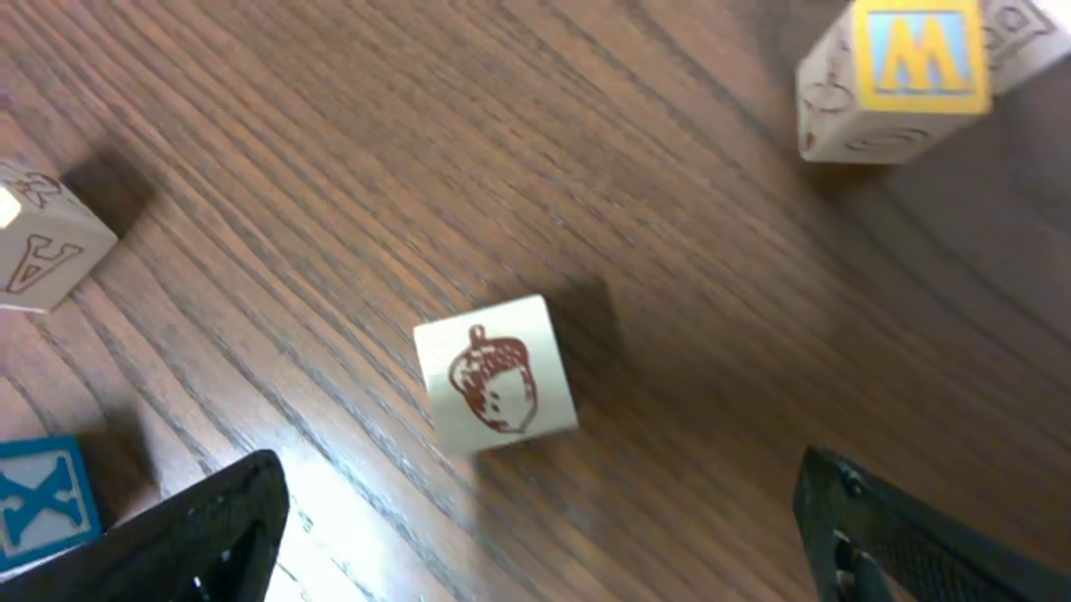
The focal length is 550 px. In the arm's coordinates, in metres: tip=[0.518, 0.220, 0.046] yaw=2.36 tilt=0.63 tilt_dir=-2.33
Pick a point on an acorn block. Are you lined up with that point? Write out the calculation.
Acorn block: at (499, 375)
Going straight down, the gripper lands at: (533, 467)
Offset right in the image ≈ -0.008 m
Offset up in the image ≈ 0.022 m
Image right, in the arm's axes = (cos(yaw), sin(yaw)) = (cos(2.36), sin(2.36)) = (-0.710, 0.704)
Image up, in the arm's axes = (-sin(yaw), cos(yaw)) = (-0.704, -0.710)
Move = offset right · image right + offset up · image up = -0.008 · (-0.710, 0.704) + 0.022 · (-0.704, -0.710) = (-0.010, -0.021) m
Goal = tip + move = (0.518, 0.220) + (-0.010, -0.021) = (0.508, 0.199) m
Length of the move = √((-0.010)² + (-0.021)²) = 0.023 m
Lined up (within 0.02 m)? 0.023 ≥ 0.02, so no
